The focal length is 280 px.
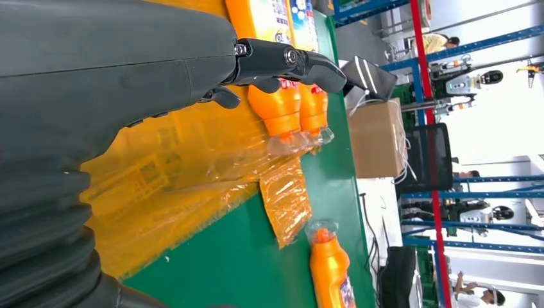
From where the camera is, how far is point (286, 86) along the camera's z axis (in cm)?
35.8

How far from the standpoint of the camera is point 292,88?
363 mm
